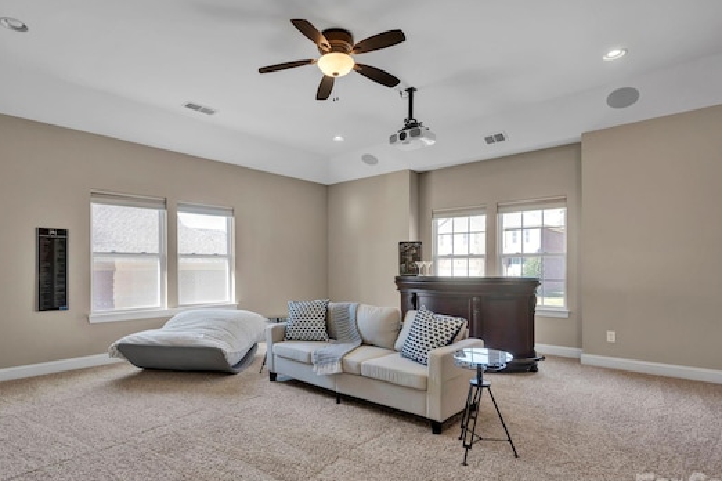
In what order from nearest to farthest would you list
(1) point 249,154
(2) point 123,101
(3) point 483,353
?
(3) point 483,353 → (2) point 123,101 → (1) point 249,154

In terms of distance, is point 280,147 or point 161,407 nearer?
point 161,407

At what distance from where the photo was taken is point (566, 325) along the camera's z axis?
5.43 m

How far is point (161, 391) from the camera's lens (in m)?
3.70

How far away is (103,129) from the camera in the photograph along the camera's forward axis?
184 inches

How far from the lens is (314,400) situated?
3576 millimetres

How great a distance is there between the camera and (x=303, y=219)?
7284 mm

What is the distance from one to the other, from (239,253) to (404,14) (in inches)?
169

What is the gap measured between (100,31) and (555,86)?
15.1ft

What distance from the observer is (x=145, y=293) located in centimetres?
515

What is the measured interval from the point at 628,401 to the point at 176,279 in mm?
5458

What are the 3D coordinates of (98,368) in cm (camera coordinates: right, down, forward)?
(-320, 156, 447)

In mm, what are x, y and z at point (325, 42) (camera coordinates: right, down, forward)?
(-284, -1529, 3079)

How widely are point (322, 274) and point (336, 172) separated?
1982mm

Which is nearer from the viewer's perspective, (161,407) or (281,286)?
(161,407)

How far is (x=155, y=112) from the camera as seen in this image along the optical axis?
4902 millimetres

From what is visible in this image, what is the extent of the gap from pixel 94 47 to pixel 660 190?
6006 mm

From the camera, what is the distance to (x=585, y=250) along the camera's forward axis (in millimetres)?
5048

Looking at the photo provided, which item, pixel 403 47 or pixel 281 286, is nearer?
pixel 403 47

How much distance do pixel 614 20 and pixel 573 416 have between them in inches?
130

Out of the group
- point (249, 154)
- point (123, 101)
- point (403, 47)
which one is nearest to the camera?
point (403, 47)

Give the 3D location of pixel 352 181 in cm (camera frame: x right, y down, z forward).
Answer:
(-19, -109, 738)

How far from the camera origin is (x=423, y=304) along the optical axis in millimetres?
5174
